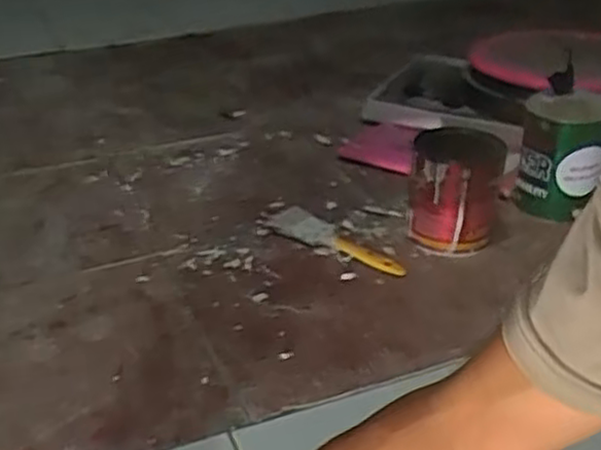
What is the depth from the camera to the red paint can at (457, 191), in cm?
86.4
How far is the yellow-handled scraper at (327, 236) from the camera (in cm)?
89.0
